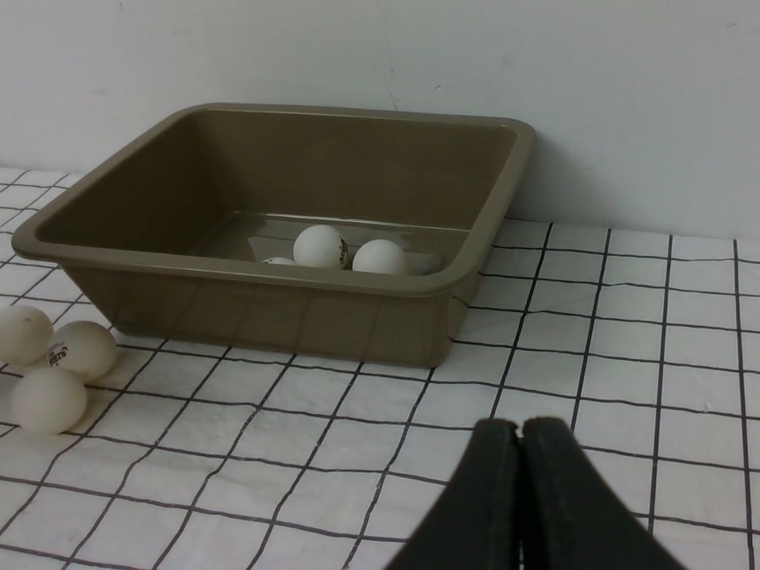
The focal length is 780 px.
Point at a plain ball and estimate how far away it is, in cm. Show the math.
Position in the image: (19, 331)
Edges: (18, 305), (18, 363)
Apparent size = 363 - 305 = 58 px
Physical size ~ 3.8 cm
Distance = focal length * physical size / apparent size = 780 * 3.8 / 58 = 51.1 cm
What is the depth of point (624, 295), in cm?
56.1
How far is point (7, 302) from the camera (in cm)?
59.9
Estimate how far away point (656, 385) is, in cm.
48.1
